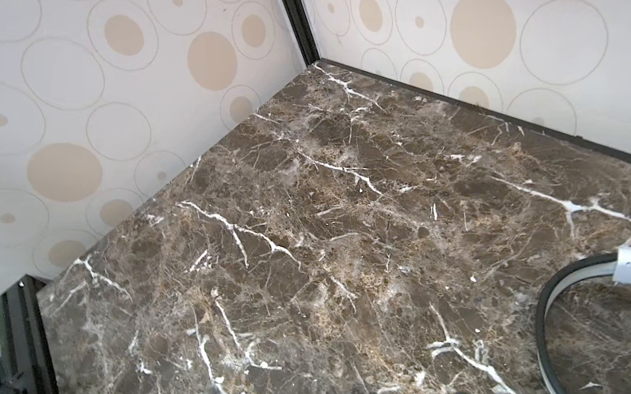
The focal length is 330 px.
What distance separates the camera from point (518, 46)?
45.1 centimetres

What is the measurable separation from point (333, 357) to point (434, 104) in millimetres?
423

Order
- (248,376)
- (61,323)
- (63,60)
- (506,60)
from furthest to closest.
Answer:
(63,60), (61,323), (506,60), (248,376)

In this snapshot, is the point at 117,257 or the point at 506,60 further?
the point at 117,257

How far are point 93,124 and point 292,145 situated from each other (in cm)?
35.6

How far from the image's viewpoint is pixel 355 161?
54.5 cm

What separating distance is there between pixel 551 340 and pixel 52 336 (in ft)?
2.269

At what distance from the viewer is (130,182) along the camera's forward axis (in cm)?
71.3

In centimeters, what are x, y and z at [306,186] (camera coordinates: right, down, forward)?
(-1.1, -1.4, 54.8)

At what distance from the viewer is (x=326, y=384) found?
1.134 ft

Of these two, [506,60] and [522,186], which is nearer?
[522,186]

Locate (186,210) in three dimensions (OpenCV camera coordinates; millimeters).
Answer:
(-228, 26, 617)

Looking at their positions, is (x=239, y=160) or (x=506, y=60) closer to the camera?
(x=506, y=60)

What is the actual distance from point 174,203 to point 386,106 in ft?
1.404

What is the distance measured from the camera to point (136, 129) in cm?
68.6

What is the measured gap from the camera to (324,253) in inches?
17.86

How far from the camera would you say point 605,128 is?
41.5 cm

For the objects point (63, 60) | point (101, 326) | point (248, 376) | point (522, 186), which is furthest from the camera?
point (63, 60)

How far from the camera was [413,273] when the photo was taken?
1.272 feet

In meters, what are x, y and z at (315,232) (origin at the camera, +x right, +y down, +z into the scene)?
(0.003, 0.051, 0.482)

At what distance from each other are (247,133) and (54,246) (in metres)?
0.415

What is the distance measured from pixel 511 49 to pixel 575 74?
0.300 ft

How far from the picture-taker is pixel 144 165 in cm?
71.7
